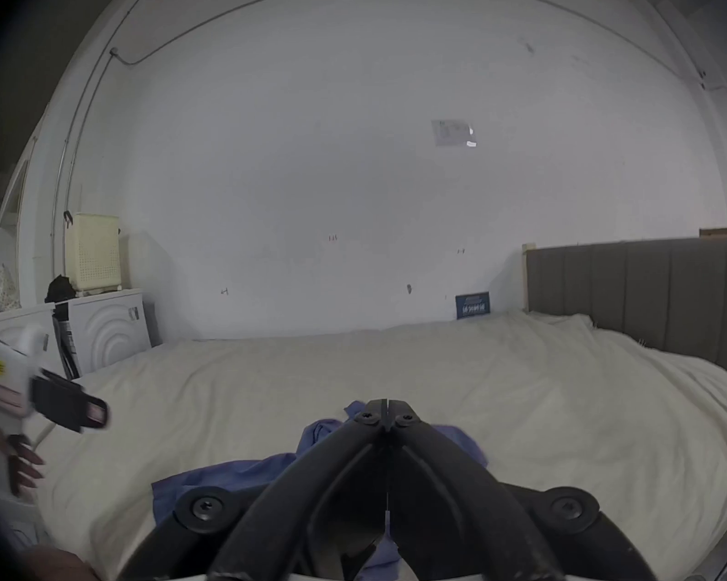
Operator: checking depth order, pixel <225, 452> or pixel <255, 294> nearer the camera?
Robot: pixel <225, 452>
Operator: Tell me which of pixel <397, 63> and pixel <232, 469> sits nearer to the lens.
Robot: pixel <232, 469>
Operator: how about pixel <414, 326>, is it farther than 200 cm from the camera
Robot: nope
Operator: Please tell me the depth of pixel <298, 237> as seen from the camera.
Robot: 124.2 cm
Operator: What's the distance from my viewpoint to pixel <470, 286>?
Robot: 119.7 cm
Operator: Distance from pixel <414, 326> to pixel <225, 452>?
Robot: 92.1 cm
